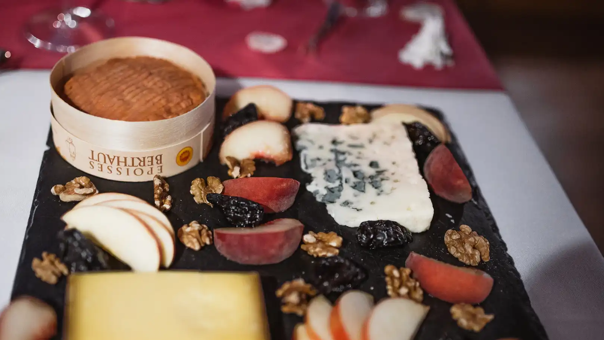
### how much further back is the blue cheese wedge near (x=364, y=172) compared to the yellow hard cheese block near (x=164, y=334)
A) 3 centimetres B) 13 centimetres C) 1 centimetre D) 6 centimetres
B)

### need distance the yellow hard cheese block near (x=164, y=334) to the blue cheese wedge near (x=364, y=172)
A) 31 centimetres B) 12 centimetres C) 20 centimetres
C)

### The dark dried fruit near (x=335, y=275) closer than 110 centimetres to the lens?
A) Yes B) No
A)

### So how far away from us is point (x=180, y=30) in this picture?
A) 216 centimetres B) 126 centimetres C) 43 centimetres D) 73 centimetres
D)

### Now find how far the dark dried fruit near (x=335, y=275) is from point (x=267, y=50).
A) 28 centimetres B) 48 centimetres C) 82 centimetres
A)

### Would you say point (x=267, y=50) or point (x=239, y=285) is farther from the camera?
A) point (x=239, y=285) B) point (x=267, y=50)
B)

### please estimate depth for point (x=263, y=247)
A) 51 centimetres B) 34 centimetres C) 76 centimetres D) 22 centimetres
A)

